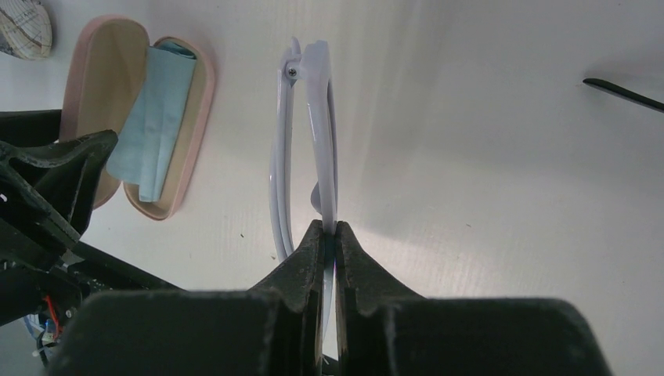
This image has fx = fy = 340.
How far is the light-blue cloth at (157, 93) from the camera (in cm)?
29.3
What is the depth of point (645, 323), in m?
0.181
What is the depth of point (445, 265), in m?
0.221
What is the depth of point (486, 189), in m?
0.202
